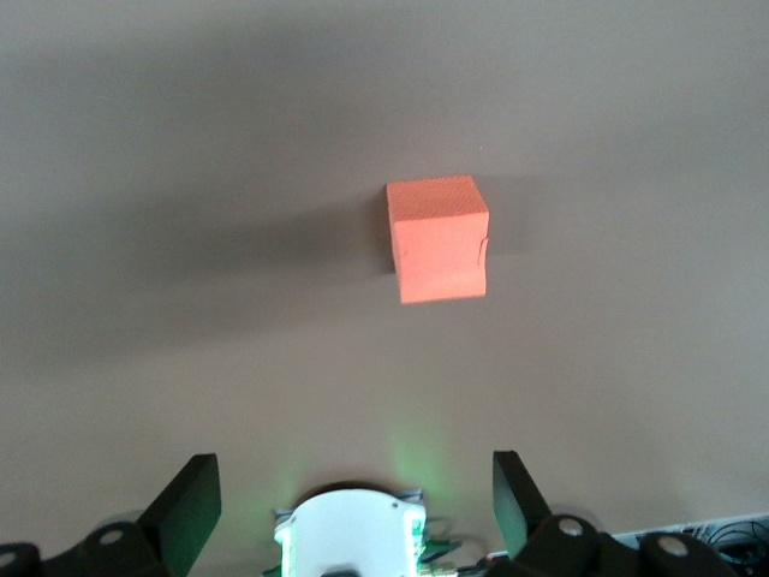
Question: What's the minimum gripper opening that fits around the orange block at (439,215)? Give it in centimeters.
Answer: Approx. 6.3 centimeters.

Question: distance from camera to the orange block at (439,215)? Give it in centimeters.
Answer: Approx. 29.8 centimeters.

